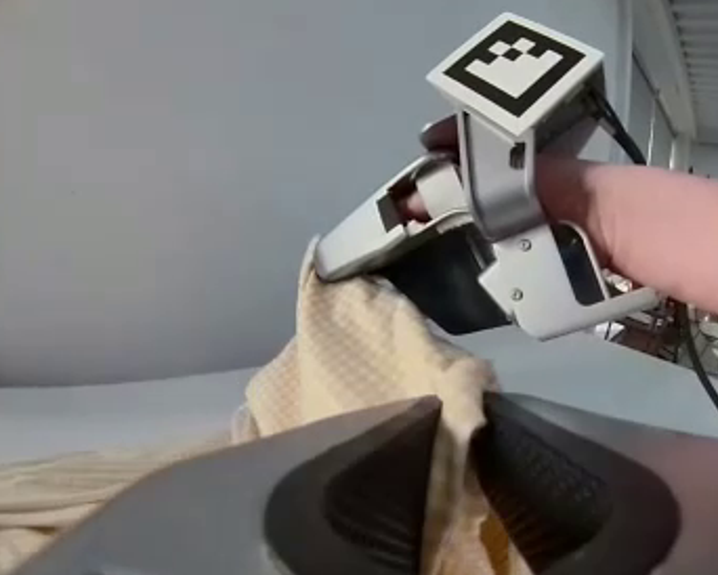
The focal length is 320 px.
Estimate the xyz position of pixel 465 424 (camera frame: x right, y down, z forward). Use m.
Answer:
(0.033, 0.047, 0.098)

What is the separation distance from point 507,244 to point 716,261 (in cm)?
10.0

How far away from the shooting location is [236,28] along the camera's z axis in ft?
1.145

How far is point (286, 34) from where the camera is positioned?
0.380 metres

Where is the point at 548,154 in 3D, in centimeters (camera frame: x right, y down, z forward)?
(9.6, -6.9, 13.4)

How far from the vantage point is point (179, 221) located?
399 mm

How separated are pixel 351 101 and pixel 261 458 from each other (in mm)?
504

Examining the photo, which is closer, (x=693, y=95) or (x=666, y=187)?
(x=666, y=187)

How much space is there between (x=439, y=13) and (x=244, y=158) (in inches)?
18.32

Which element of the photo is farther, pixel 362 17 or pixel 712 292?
pixel 362 17

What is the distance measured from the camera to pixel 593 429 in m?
0.068

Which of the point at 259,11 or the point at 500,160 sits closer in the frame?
the point at 500,160

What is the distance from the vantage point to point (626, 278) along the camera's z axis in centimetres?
12.0

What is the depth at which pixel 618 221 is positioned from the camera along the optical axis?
0.365ft

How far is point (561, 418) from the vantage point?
0.077 m

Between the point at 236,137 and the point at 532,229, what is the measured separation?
1.346 feet

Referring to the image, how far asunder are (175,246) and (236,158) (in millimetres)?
138

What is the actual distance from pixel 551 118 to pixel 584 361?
0.391 meters

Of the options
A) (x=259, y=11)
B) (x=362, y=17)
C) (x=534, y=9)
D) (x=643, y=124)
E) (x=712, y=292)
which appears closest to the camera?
(x=712, y=292)

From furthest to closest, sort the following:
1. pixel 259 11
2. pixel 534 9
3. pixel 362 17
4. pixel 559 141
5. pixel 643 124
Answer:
pixel 643 124 → pixel 534 9 → pixel 362 17 → pixel 259 11 → pixel 559 141

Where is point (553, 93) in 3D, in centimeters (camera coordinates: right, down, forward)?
(7.6, -8.0, 9.7)

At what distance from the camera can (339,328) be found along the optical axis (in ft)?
0.549

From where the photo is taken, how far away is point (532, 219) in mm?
111
